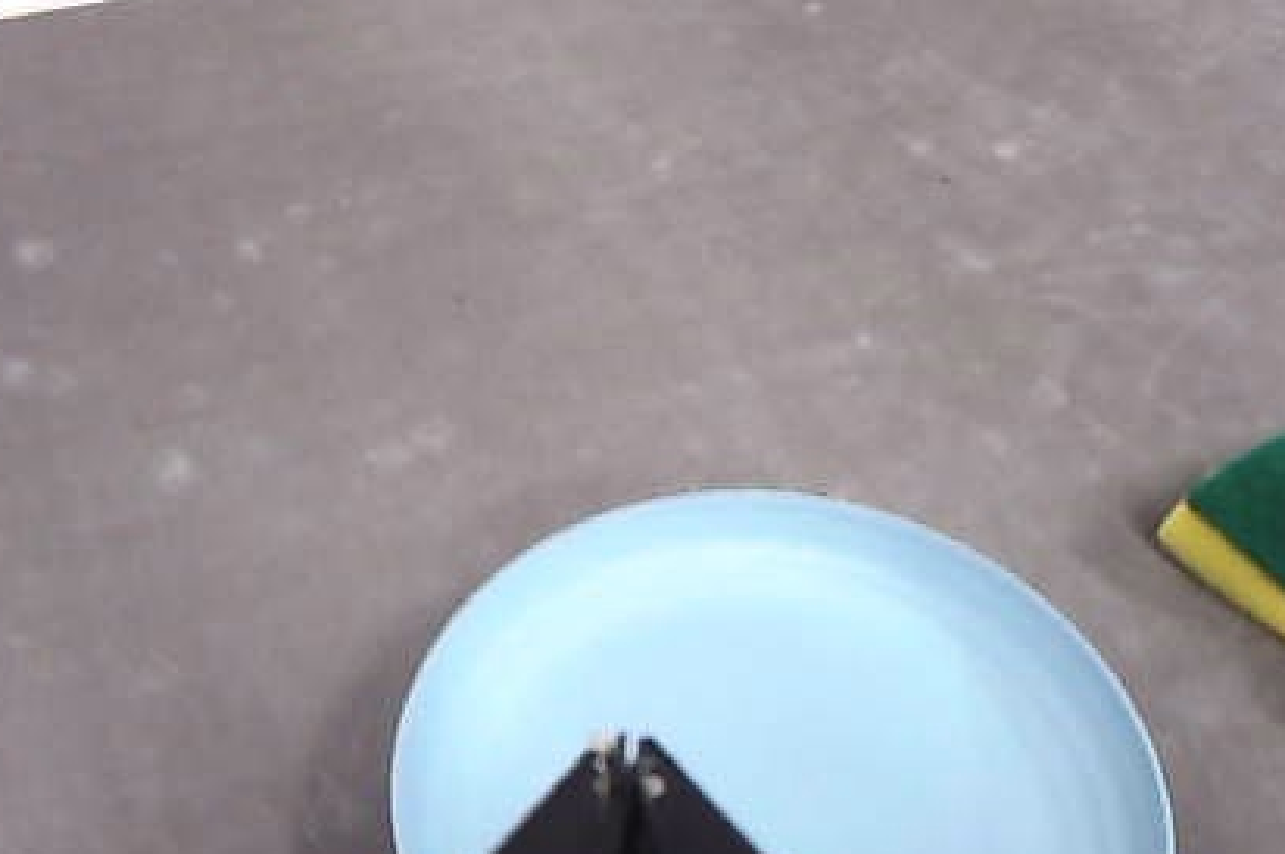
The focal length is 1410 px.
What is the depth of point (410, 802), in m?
0.365
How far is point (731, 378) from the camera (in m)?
0.523
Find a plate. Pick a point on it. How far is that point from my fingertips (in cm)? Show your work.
Where the fingertips would meet: at (625, 786), depth ≈ 13.3 cm
Plate: at (902, 724), depth ≈ 40.5 cm
Forward = object depth − fingertip depth = 40.5 − 13.3 = 27.2 cm
Right of the fingertips ≈ 7.9 cm
Down from the fingertips ≈ 3.7 cm
Total distance = √(forward² + right² + down²) = √(27.2² + 7.9² + 3.7²) = 28.6 cm
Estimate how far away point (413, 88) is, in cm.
66.5
